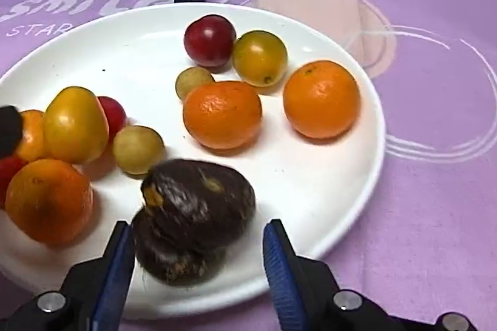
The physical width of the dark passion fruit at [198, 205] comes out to 42 mm.
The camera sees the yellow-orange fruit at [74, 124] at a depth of 180 mm.
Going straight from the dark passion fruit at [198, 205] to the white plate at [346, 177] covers 86 mm.
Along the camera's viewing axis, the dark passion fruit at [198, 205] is 133 mm out.
